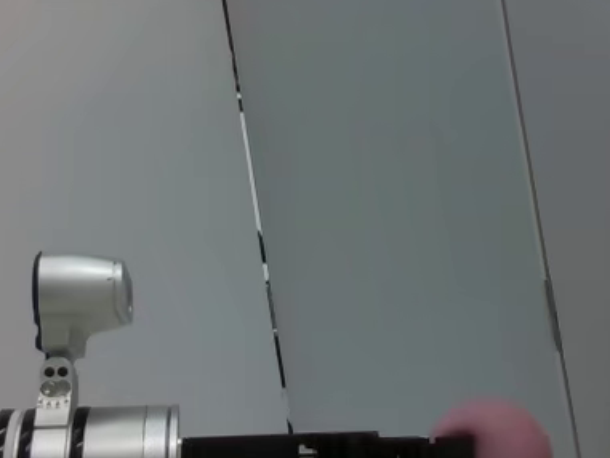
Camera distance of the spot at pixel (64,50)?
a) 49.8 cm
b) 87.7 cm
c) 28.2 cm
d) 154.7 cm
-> b
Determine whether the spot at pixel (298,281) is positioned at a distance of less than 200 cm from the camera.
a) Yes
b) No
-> a
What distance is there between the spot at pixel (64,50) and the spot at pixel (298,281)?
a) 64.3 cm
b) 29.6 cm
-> b
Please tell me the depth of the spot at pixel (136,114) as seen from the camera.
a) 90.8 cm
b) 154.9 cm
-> a
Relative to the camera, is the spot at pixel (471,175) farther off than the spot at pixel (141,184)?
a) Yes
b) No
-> b
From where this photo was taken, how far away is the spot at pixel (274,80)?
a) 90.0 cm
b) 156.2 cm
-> a
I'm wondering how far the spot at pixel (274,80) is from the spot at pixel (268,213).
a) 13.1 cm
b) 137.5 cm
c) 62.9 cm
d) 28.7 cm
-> a
